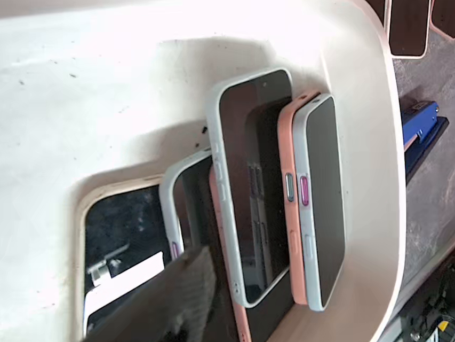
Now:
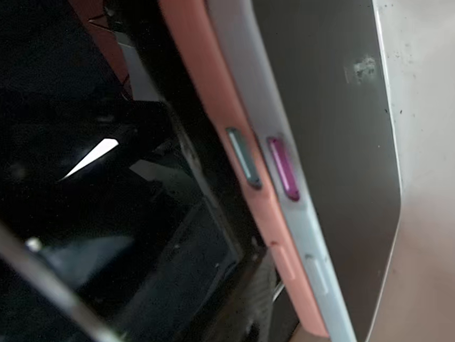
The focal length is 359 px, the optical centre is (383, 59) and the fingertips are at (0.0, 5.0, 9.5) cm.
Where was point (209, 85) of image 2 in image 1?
[285, 155]
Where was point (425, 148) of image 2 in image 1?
[357, 212]
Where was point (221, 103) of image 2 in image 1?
[287, 162]
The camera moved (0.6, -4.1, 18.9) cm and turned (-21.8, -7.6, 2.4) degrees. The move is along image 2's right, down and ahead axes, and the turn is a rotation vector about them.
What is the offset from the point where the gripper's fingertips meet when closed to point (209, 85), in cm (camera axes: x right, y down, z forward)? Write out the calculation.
Match in image 1: (285, 155)
Lens distortion: small
With the camera's turn undone = (285, 155) rotated by (21.8, 7.6, -2.4) degrees = (338, 18)
Disparity in x = 338 − 209 = 129 px
Pixels from centre = 338 − 383 = -45 px
Depth = (focal length × move right − pixels from centre × move ahead) ÷ disparity = (359 × 0.6 − (-45) × 18.9) ÷ 129 = (215.4 − (-850.5)) ÷ 129 = 1065.9 ÷ 129 = 8.3 cm
Right of the camera = (x − centre x) × depth ÷ focal length = (209 − 383) × 8.3 ÷ 359 = -4.0 cm
Down from the camera = (y − centre y) × depth ÷ focal length = (85 − 59) × 8.3 ÷ 359 = 0.6 cm
From the fingertips = (right, down, depth) − fingertips = (-4.0, 0.6, 8.3) − (0.0, 5.0, 9.5) = (-4.0, -4.4, -1.2) cm
Is that point where the fingertips would close? no
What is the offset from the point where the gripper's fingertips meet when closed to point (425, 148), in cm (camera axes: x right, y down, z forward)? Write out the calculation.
Match in image 1: (357, 212)
Lens distortion: small, but non-square pixels can throw off triangulation
Depth by eye ≈ 17.3 cm
Right of the camera ≈ 2.0 cm
Down from the camera ≈ 4.0 cm
From the fingertips = (right, down, depth) − fingertips = (2.0, 4.0, 17.3) − (0.0, 5.0, 9.5) = (2.0, -1.0, 7.8) cm
Is that point where the fingertips would close? no
